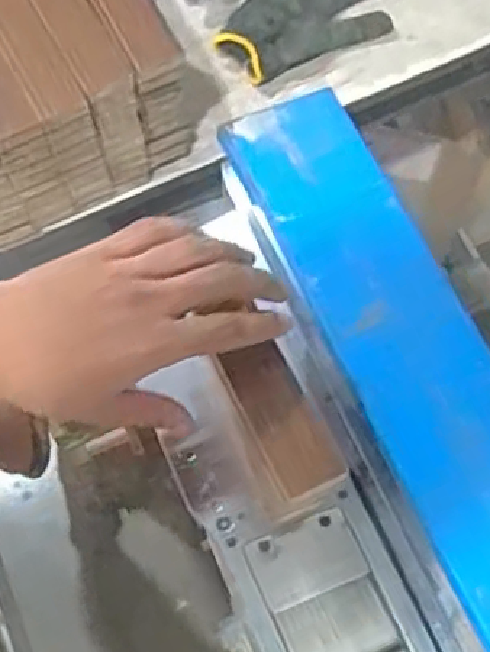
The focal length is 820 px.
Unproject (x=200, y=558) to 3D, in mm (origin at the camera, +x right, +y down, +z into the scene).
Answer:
(-83, 431, 1497)

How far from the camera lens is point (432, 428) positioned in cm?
57.5

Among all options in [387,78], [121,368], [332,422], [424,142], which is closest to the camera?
[121,368]

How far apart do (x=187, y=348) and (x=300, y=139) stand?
0.863 feet

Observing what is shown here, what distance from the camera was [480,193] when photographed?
1.36 metres

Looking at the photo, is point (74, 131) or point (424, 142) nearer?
point (74, 131)

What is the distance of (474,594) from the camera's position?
520 mm

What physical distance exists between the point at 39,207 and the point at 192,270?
30.1 centimetres

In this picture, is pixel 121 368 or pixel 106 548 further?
pixel 106 548

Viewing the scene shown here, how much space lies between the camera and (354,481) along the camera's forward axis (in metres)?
0.63

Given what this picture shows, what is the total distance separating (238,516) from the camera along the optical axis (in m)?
0.64

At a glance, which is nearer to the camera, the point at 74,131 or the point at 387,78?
the point at 74,131

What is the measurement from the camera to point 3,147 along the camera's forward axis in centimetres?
62.4

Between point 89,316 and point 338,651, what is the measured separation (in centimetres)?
32.4

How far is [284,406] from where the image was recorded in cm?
65.0

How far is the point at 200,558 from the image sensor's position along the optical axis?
1.50 meters

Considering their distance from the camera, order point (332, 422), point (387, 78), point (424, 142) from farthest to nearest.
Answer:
point (424, 142)
point (387, 78)
point (332, 422)

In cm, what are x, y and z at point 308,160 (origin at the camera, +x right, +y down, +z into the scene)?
(4.7, -12.7, 64.6)

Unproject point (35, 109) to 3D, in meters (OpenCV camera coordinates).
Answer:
(-0.160, -0.164, 0.621)

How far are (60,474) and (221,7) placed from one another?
999 mm

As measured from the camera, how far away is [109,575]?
5.019 feet

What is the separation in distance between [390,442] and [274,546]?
129 millimetres

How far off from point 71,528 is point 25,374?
3.997 feet
